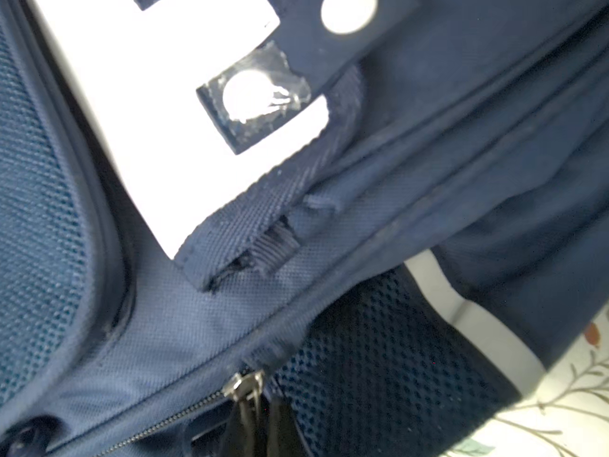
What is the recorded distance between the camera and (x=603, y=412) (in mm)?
160

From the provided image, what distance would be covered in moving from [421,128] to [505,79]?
22 millimetres

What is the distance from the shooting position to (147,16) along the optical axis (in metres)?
0.085

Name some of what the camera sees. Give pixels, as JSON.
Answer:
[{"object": "mesh side pocket", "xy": [367, 376]}]

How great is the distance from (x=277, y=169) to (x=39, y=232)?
2.42 inches

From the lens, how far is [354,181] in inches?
3.09

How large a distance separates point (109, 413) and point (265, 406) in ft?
0.148

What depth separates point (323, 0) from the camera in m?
0.079

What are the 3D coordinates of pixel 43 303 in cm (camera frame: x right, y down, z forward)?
(-6.4, 1.7, 6.9)

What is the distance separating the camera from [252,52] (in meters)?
0.080

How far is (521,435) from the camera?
163 mm

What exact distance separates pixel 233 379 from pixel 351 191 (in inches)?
2.30

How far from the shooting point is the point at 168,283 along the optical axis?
8.2 centimetres

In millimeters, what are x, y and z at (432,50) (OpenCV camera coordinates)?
(30, -40, 81)

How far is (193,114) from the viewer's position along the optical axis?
8.1 centimetres
